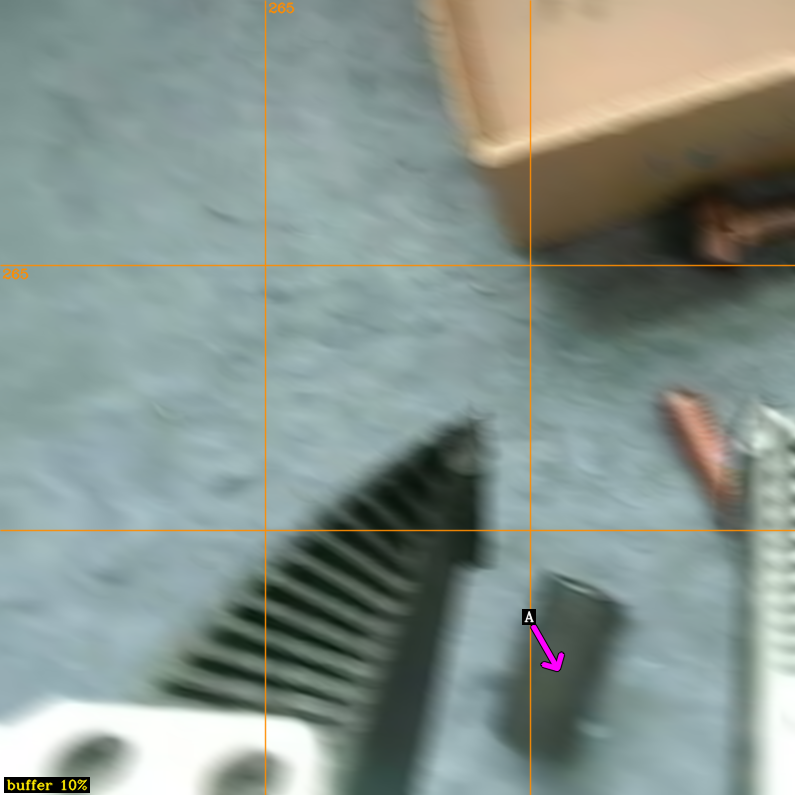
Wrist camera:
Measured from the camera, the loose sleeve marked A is nineteen centimetres away.
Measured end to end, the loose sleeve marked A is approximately three centimetres.
